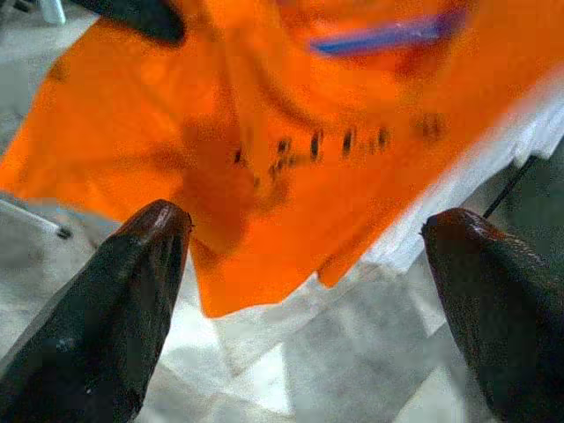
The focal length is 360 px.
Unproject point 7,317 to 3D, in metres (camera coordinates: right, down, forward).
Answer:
(-0.615, 0.242, 0.789)

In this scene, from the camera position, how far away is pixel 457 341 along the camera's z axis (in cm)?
8.9

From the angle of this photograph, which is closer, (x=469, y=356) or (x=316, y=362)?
(x=469, y=356)

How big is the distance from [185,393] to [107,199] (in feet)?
2.093

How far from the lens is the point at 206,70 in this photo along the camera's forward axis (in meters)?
0.210

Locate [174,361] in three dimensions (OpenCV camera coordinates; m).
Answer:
(-0.242, 0.339, 0.787)

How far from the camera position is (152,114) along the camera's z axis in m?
0.230

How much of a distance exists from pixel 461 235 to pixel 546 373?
0.103ft

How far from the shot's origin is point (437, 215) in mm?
98

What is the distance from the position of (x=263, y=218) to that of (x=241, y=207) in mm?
17

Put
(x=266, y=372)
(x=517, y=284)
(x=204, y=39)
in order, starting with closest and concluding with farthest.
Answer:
(x=517, y=284), (x=204, y=39), (x=266, y=372)

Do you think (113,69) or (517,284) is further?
(113,69)

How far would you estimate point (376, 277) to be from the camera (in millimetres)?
1068

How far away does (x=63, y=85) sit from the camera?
0.221 meters

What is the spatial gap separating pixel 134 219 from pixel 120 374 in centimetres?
3.5

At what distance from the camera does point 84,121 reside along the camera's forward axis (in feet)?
0.771

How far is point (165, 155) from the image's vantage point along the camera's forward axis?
24.7cm

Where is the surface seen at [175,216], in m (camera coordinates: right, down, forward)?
(-0.028, 0.002, 0.091)

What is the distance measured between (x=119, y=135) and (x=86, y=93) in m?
0.031

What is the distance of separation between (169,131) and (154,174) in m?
0.036

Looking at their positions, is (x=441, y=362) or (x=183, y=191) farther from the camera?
(x=441, y=362)

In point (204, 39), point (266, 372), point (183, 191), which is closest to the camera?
point (204, 39)

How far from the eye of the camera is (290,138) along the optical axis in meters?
0.219
